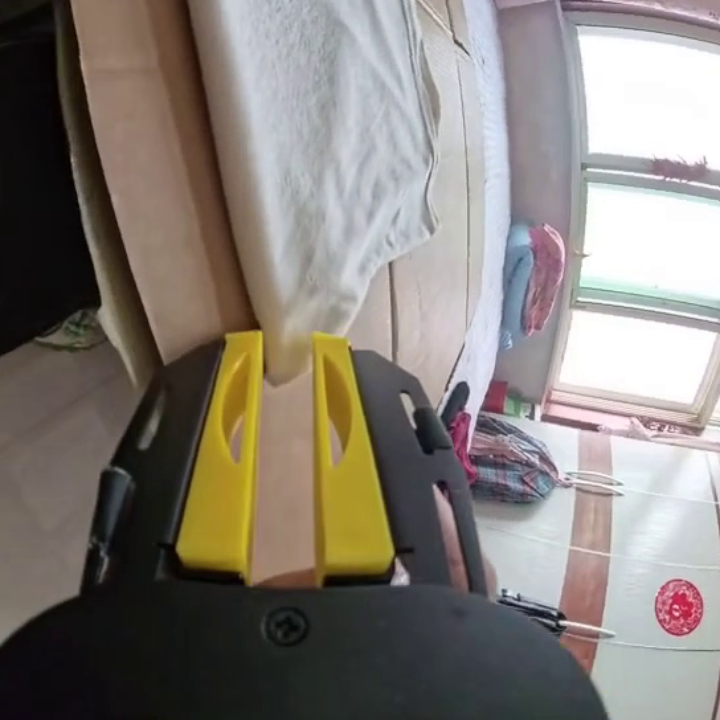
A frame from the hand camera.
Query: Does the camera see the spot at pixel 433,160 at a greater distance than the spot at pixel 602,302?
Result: No
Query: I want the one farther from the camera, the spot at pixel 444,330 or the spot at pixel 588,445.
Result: The spot at pixel 588,445
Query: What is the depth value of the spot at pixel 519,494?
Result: ~230 cm
